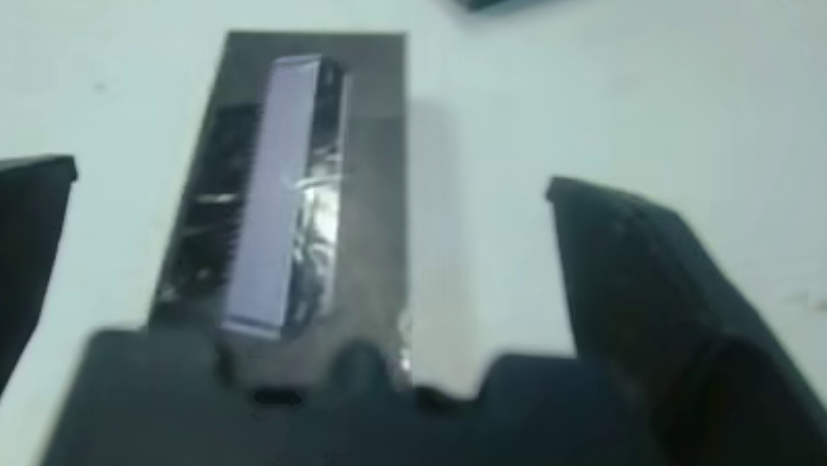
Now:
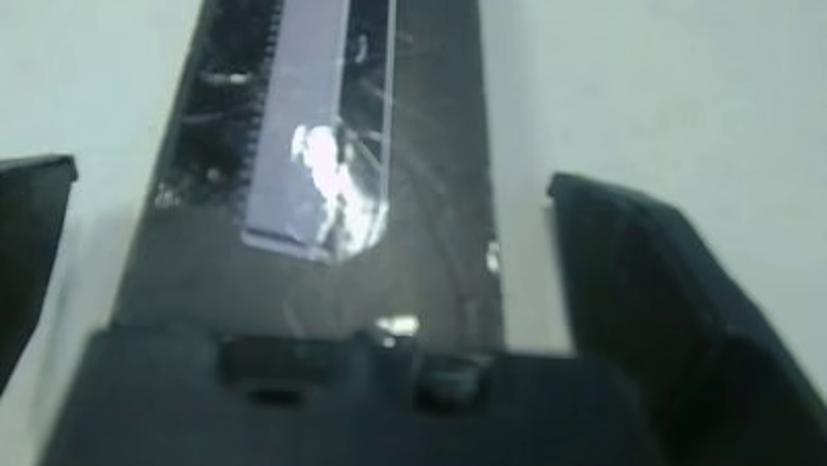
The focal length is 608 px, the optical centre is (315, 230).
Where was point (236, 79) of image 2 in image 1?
[222, 198]
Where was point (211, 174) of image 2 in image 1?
[201, 274]
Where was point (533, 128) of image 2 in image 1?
[460, 222]
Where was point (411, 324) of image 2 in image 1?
hidden
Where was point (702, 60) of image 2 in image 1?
[601, 162]
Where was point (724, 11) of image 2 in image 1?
[623, 119]
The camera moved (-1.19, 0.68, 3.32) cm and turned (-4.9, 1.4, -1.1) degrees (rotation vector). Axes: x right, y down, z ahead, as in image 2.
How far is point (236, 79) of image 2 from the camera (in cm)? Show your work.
Match in image 1: (222, 198)
Lens distortion: small
Corrected for the turn = (222, 198) rotated by (4.9, -1.4, 1.1) degrees = (207, 143)
Disparity in y = 143 - 79 = 64 px
Pixels from centre = 143 - 230 = -87 px
Depth = (focal length * move down - pixels from centre * move ahead) / disparity = (608 * 0.68 - (-87) * 3.32) / 64 = (413.44 - (-288.84)) / 64 = 702.28 / 64 = 11.0 cm
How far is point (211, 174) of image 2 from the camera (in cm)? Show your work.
Match in image 1: (201, 274)
Lens distortion: small
Corrected for the turn = (201, 274) rotated by (4.9, -1.4, 1.1) degrees = (186, 220)
Disparity in y = 220 - 174 = 46 px
Pixels from centre = 220 - 230 = -10 px
Depth = (focal length * move down - pixels from centre * move ahead) / disparity = (608 * 0.68 - (-10) * 3.32) / 46 = (413.44 - (-33.2)) / 46 = 446.64 / 46 = 9.7 cm
